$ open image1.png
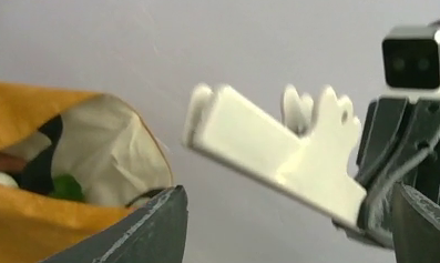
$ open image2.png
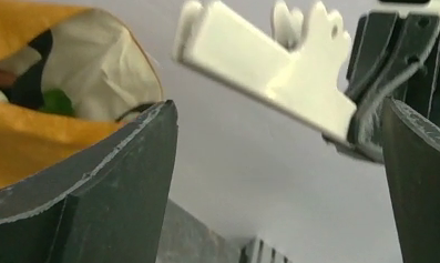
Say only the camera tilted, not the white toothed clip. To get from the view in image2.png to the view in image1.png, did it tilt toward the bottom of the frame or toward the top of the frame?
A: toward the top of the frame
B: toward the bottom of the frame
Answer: A
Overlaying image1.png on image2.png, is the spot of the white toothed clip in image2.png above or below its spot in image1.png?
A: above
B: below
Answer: A
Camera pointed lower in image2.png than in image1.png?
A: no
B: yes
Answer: B
